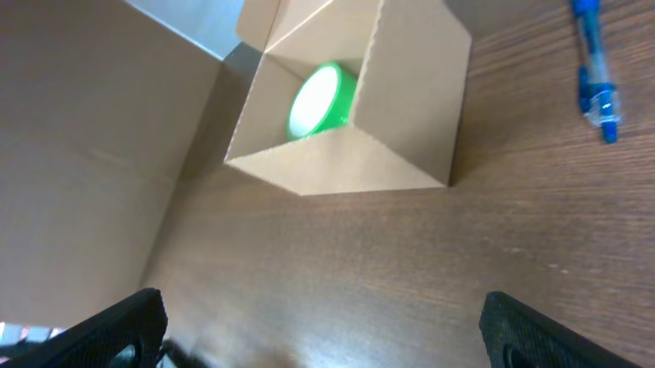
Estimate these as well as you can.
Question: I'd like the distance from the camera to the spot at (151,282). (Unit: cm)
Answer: 75.4 cm.

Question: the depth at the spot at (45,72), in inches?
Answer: 31.4 in.

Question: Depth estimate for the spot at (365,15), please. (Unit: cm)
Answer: 27.9 cm.

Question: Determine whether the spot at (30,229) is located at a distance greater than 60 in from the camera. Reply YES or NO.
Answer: NO.

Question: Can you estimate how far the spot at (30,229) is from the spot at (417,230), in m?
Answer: 0.911 m.

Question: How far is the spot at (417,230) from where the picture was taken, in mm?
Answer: 250 mm.

